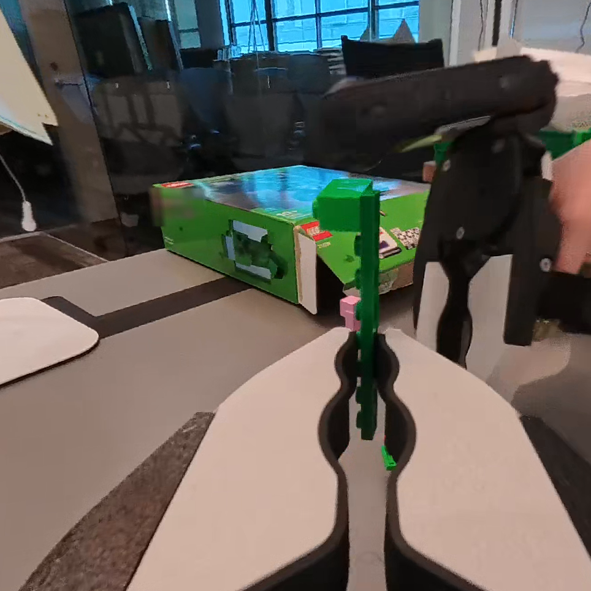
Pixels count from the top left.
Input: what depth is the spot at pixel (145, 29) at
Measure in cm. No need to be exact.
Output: 409
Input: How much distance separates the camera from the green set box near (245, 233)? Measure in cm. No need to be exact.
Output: 49
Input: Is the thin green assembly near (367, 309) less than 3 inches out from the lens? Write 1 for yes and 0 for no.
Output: 0
